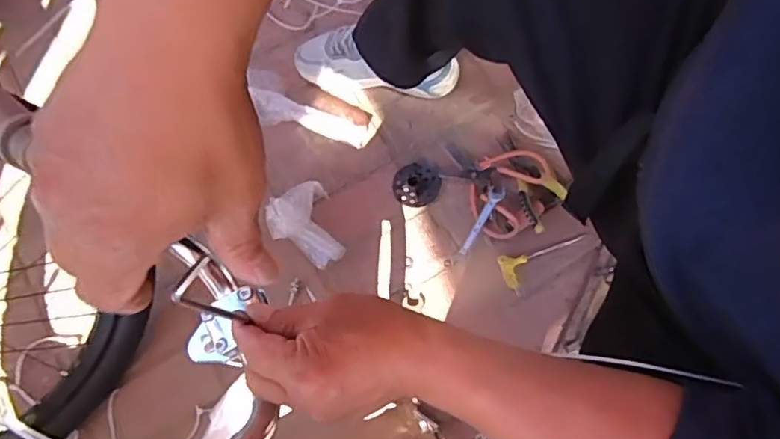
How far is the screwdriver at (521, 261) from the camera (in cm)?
89.7
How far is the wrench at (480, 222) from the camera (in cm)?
89.8
